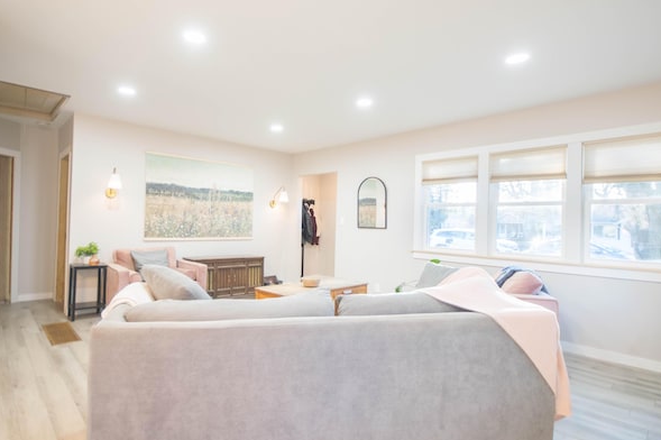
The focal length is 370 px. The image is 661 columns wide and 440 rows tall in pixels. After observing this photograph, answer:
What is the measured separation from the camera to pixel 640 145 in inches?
133

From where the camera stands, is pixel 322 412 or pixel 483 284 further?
pixel 483 284

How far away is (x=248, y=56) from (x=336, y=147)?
3366 mm

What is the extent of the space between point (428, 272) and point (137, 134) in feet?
14.0

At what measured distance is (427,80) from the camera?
3.30m

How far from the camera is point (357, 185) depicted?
19.1 feet

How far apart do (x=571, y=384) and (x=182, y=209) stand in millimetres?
5102

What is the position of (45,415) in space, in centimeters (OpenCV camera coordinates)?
(-173, 119, 226)

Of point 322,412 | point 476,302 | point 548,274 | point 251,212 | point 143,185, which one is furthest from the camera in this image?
point 251,212

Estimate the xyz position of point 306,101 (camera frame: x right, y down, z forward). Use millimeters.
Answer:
(-252, -1268, 3956)

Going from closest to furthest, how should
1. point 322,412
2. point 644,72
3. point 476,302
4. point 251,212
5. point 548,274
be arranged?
1. point 322,412
2. point 476,302
3. point 644,72
4. point 548,274
5. point 251,212

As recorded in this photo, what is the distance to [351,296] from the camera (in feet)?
6.21

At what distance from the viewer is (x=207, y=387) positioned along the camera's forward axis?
149 cm

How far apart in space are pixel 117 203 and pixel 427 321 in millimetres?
4646

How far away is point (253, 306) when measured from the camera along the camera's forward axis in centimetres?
175

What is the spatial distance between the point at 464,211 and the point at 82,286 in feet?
16.2

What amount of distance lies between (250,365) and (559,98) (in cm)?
383

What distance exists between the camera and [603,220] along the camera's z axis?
11.7 ft

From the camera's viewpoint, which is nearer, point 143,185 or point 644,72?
point 644,72

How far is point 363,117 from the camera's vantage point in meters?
4.49

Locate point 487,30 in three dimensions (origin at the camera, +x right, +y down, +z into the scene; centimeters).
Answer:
(104, -125, 244)

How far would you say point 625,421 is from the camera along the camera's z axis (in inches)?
91.0

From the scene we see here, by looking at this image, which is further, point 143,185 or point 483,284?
point 143,185
